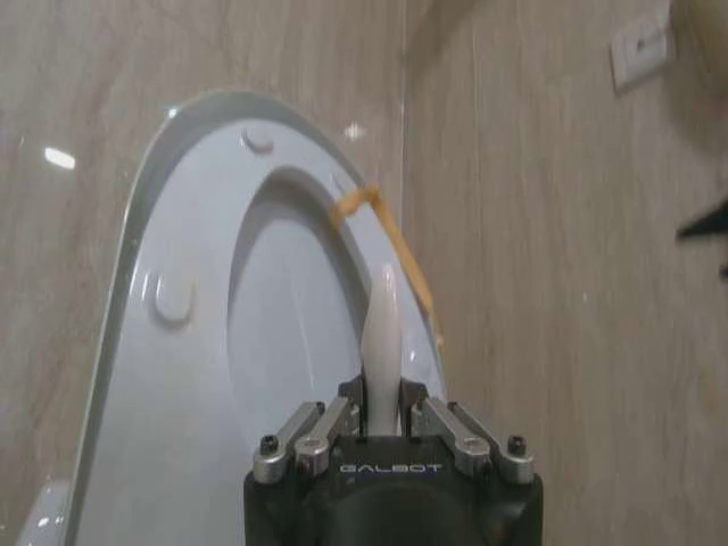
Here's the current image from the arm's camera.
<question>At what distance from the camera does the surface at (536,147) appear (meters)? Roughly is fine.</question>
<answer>0.78 meters</answer>
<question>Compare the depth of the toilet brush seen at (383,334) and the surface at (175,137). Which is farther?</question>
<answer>The surface at (175,137)</answer>
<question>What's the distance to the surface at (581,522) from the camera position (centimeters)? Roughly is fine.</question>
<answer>59 centimeters</answer>
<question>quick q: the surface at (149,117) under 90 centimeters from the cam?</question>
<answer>Yes</answer>
